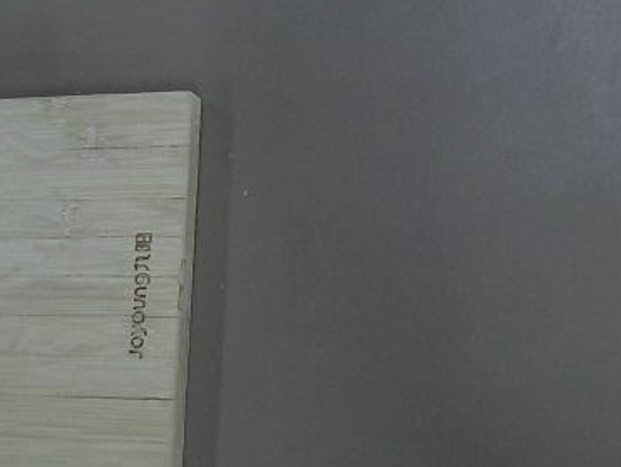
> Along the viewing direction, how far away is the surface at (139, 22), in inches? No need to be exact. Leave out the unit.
19
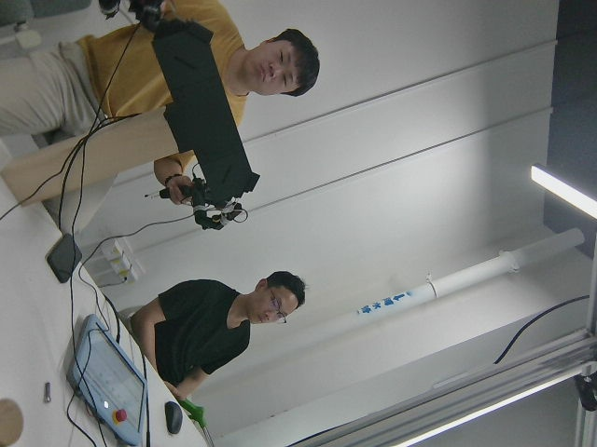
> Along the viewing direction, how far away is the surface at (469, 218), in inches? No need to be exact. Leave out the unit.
118
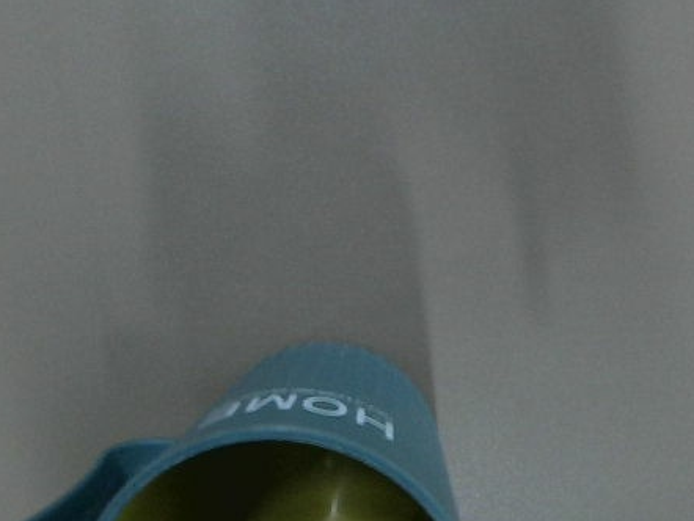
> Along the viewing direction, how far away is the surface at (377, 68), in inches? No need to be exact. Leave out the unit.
9
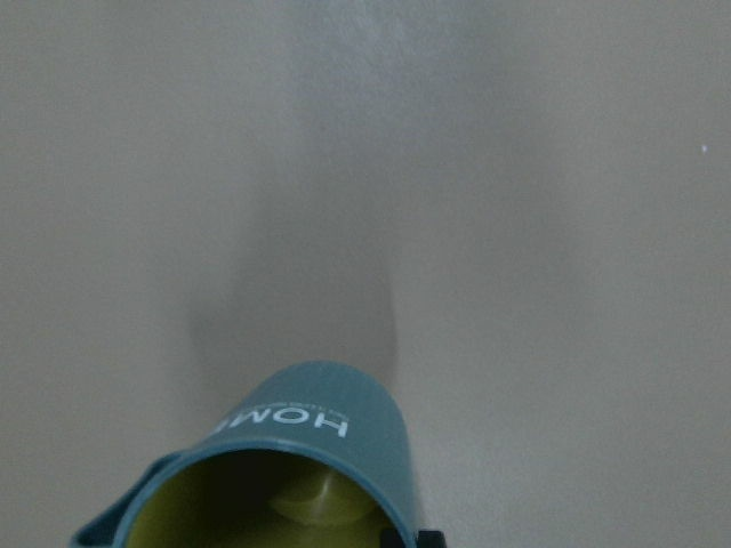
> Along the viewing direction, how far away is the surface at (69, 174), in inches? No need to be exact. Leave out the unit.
11
